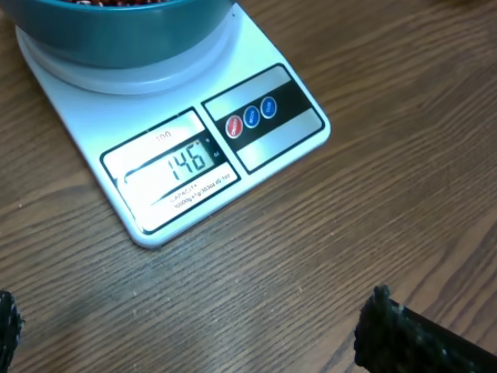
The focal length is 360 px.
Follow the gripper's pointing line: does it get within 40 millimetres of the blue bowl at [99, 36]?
No
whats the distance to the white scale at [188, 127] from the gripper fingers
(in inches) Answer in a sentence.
Distance from the claw tips to the white scale at [188, 127] is estimated at 5.8 inches.
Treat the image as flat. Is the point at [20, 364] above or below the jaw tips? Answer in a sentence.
In the image, the point at [20, 364] is below the jaw tips.
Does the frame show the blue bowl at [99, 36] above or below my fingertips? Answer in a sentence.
The blue bowl at [99, 36] appears above the fingertips in the frame.
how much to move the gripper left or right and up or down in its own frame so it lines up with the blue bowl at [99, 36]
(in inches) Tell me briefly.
It's 1.7 inches left and 2.4 inches up.
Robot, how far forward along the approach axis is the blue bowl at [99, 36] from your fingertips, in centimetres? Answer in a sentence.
The axial distance from the jaws to the blue bowl at [99, 36] is 10.8 centimetres.
